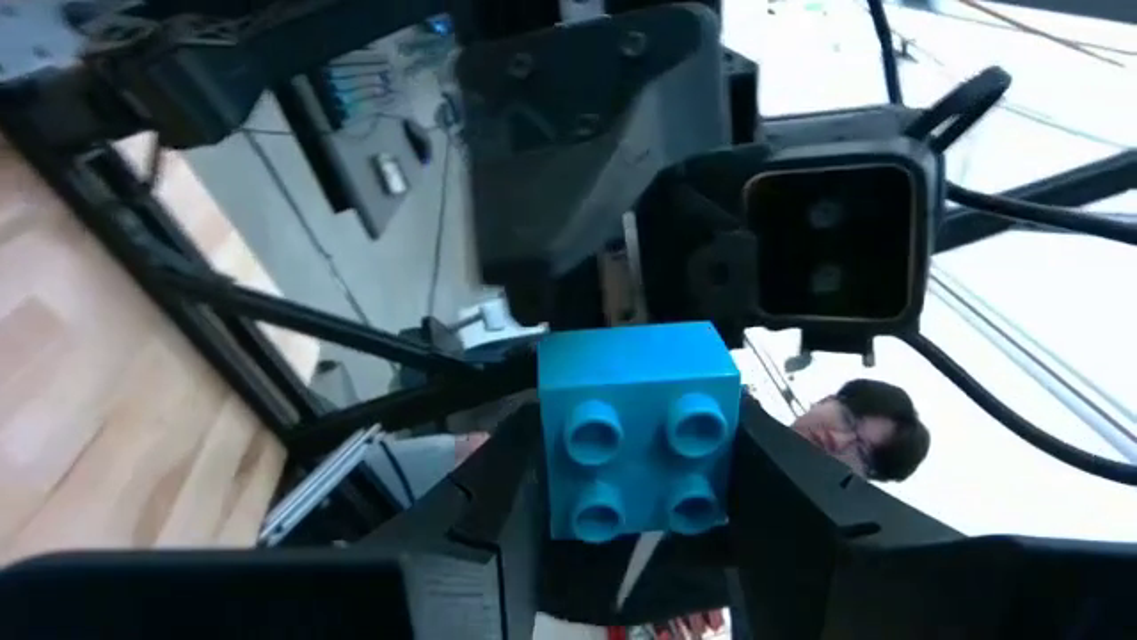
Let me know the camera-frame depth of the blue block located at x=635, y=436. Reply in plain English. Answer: The depth is 88 mm.
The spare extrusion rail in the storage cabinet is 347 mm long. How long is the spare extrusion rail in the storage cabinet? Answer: 347 mm
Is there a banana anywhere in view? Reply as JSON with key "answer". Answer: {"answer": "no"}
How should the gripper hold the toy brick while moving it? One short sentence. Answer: Keep a firm, even grip on its opposite sides so it doesn't twist or slip.
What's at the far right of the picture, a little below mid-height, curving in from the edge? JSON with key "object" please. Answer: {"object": "black cable"}
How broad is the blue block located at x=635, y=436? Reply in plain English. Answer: 30 mm or so.
